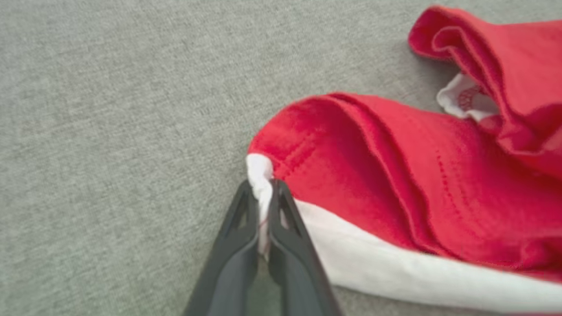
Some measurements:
Query: Work out how far the garment @ (454, 195) is from the camera's viewpoint. Give it in mm. Return JSON.
Result: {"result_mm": 102}
Query: I want to know how far point (183, 204) is from the camera. Give it in mm. Return JSON.
Result: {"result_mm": 95}
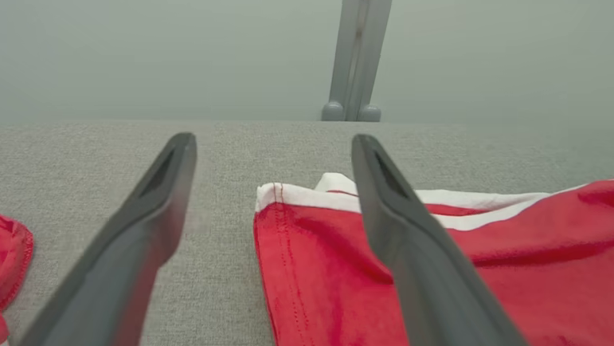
Query: Work out how far point (195, 223) is from the camera's viewpoint. Give it in mm. Return JSON.
Result: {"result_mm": 267}
Query: I want to know how far point (361, 70) is from the camera. Give it in mm. Return JSON.
Result: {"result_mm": 687}
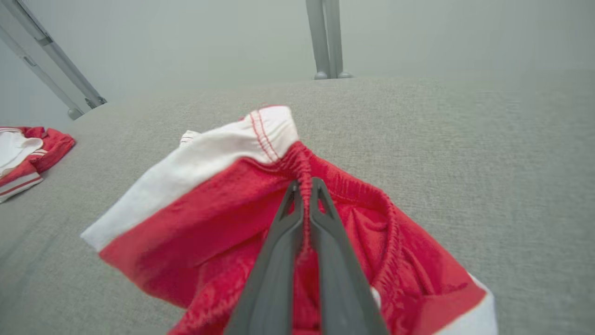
Query: Work out how far point (351, 90) is from the camera's viewpoint. Give it in mm. Return JSON.
Result: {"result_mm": 310}
Query: I want to know how far point (420, 231) is from the camera. Give it in mm. Return JSON.
Result: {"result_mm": 139}
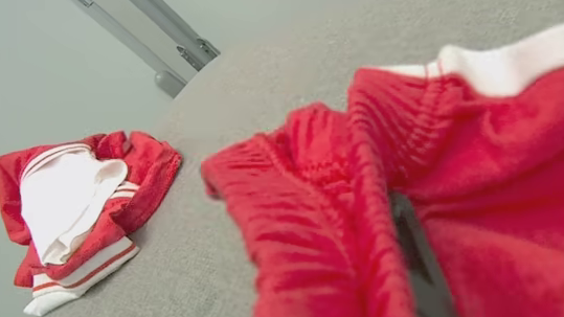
Query: Work out how far point (249, 93) is from the camera's viewpoint. Give it in mm. Return JSON.
Result: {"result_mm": 425}
Query: I want to know how far point (157, 134) is from the camera. Give it in mm. Return JSON.
Result: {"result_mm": 544}
